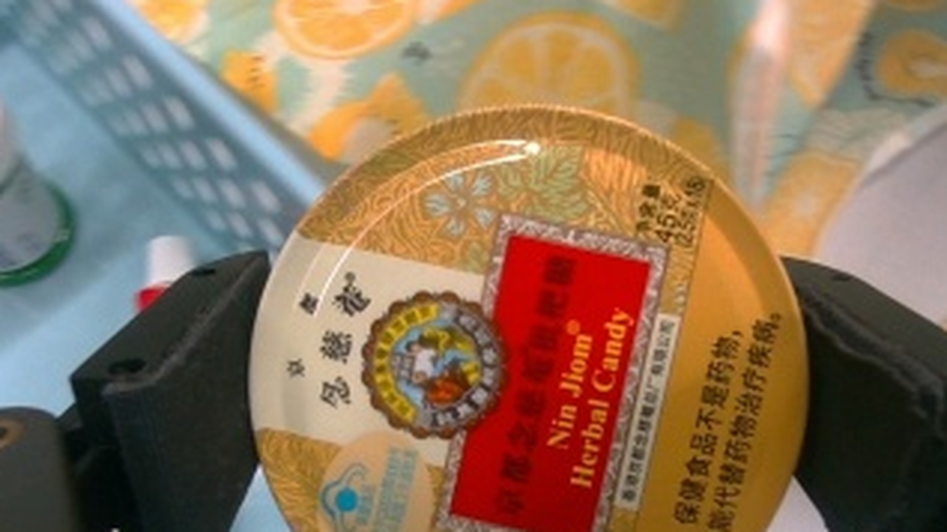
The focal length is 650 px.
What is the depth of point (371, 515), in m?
0.075
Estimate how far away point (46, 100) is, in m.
0.219
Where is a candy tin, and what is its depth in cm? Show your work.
Position in the image: (527, 375)
Edges: (252, 382), (805, 382)
Size in pixels = 805 - 252 = 553 px
Real size ≈ 6.4 cm
Depth = focal length · real size / size in pixels = 650 · 6.4 / 553 = 7.5 cm
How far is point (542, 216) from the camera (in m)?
0.074
